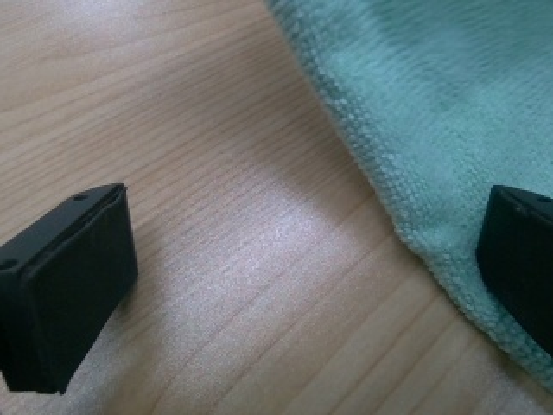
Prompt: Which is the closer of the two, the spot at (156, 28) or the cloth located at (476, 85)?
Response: The cloth located at (476, 85).

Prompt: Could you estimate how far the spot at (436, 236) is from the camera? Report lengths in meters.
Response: 0.089 m.

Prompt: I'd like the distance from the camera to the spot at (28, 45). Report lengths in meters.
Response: 0.128 m.

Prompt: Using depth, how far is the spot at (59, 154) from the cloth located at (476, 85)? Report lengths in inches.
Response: 4.9 in.

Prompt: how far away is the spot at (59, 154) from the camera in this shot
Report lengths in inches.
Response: 4.4 in.

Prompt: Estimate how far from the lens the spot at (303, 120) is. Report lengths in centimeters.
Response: 11.8 cm.

